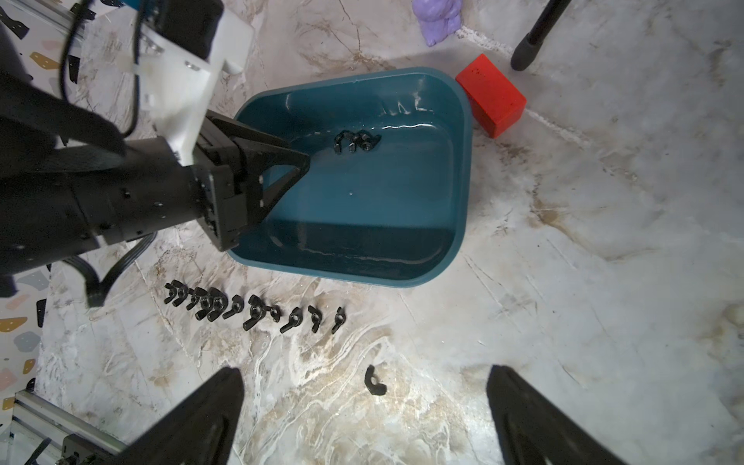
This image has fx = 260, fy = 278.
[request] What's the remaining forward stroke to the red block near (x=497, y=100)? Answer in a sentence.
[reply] The forward offset of the red block near (x=497, y=100) from the gripper's fingertips along the tool axis is 17.9 cm.
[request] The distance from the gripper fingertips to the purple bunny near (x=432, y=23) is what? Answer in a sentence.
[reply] From the end effector fingertips to the purple bunny near (x=432, y=23) it is 28.6 cm.
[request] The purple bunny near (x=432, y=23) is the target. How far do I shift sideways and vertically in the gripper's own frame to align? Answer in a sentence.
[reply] Aligning the claw with the purple bunny near (x=432, y=23) in the gripper's frame takes 6.0 cm to the right and 14.2 cm up.
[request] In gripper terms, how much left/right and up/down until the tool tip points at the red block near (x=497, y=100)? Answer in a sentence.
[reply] For a straight-on approach to the red block near (x=497, y=100), shift the end effector 10.8 cm to the right and 8.1 cm up.
